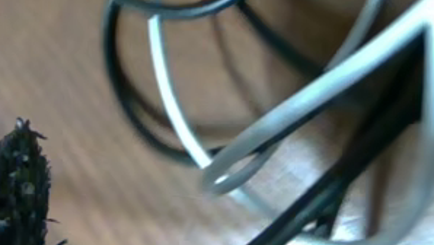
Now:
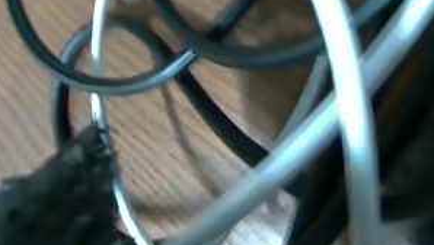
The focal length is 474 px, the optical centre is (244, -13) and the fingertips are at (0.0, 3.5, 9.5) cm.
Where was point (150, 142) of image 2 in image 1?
[199, 69]
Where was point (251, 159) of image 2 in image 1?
[310, 75]
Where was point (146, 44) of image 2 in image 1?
out of view
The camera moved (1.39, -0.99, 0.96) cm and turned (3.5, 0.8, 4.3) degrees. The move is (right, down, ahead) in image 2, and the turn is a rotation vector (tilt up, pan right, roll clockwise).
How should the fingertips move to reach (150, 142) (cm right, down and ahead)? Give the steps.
Same point in image 1: (199, 69)
Lens distortion: small
Without the rotation = (199, 69) rotated by (-3.5, -0.8, -4.3) degrees = (199, 103)
Parallax in x = 199 - 150 = 49 px
Pixels from centre = 199 - 244 = -45 px
Depth = (focal length × move right - pixels from centre × move ahead) / parallax = (474 × 1.39 - (-45) × 0.96) / 49 = (658.86 - (-43.2)) / 49 = 702.06 / 49 = 14.3 cm
Right of the camera = (x - centre x) × depth / focal length = (150 - 244) × 14.3 / 474 = -2.8 cm
Down from the camera = (y - centre y) × depth / focal length = (142 - (-13)) × 14.3 / 474 = 4.7 cm
Offset = (right, down, depth) - fingertips = (-2.8, 4.7, 14.3) - (0.0, 3.5, 9.5) = (-2.8, 1.2, 4.8) cm
If I closed now, would that point be between the fingertips? no
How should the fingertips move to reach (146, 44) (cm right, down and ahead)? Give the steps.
Same point in image 1: out of view, so can't triangulate
Estimated depth ≈ 14.5 cm
Right of the camera = (x - centre x) × depth / focal length = (146 - 244) × 14.5 / 474 = -3.0 cm
Down from the camera = (y - centre y) × depth / focal length = (44 - (-13)) × 14.5 / 474 = 1.7 cm
Offset = (right, down, depth) - fingertips = (-3.0, 1.7, 14.5) - (0.0, 3.5, 9.5) = (-3.0, -1.8, 5.0) cm
If I closed now, would that point be between the fingertips? no
